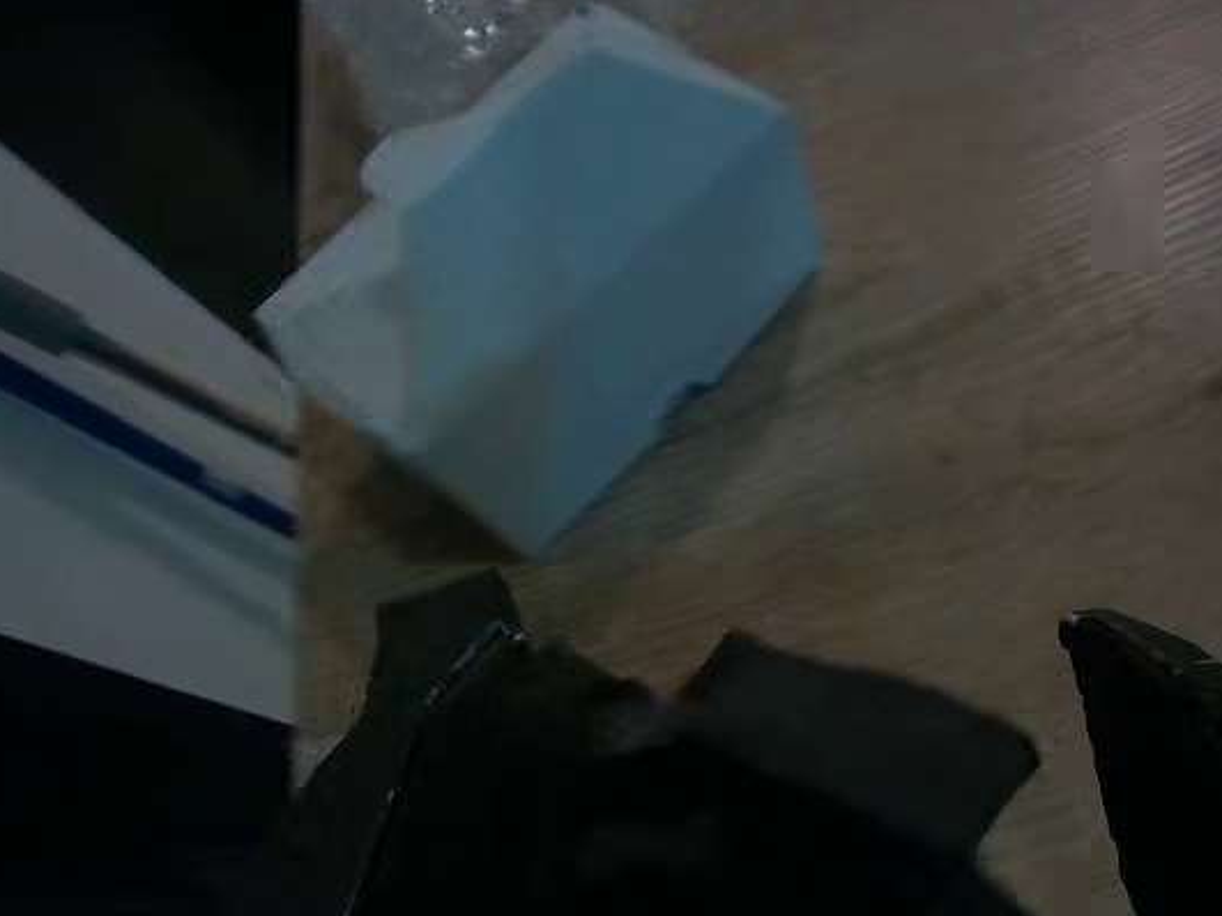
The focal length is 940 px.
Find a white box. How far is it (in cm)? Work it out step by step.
Pixel: (562, 367)
Edge pixels: (381, 439), (726, 75)
Size in pixels = √((726 − 381)² + (439 − 75)²) = 502 px
Real size ≈ 9.7 cm
Depth = focal length × real size / size in pixels = 940 × 9.7 / 502 = 18.2 cm
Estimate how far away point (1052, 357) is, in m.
0.188
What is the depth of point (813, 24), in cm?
25.4
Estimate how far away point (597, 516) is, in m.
0.209
